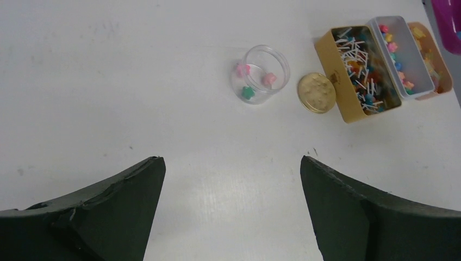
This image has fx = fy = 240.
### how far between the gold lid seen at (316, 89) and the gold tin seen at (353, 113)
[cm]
8.5

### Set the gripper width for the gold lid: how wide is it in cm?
8.4

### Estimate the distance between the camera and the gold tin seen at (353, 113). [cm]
45.7

